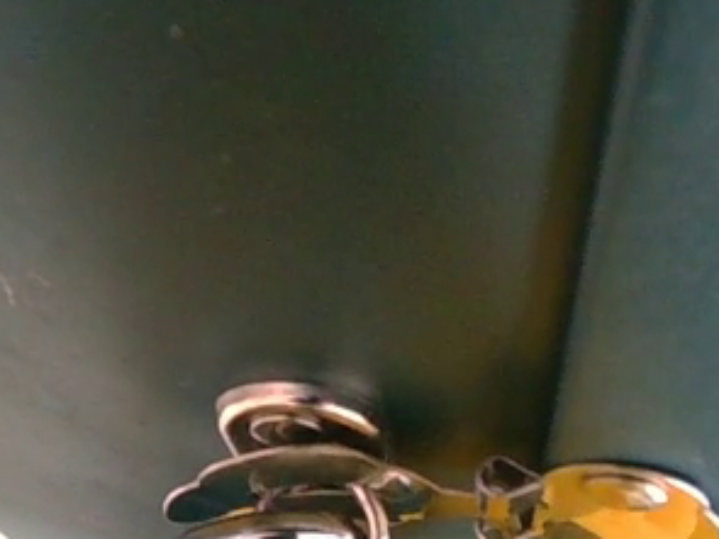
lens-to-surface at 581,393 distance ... 7 cm
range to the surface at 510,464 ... 8 cm
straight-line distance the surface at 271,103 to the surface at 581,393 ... 3 cm
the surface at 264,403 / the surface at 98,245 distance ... 2 cm
